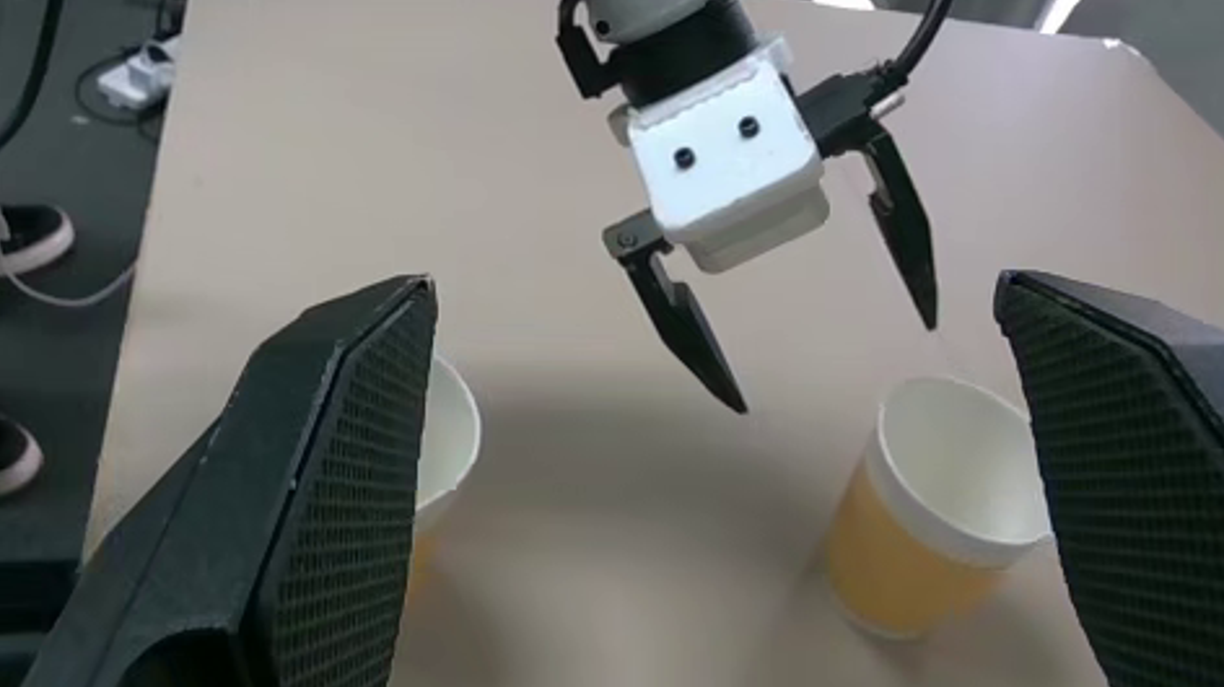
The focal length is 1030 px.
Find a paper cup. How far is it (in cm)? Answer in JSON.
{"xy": [942, 439], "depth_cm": 40.3}
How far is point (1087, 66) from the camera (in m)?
0.853
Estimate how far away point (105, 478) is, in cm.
36.8
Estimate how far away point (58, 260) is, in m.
1.349
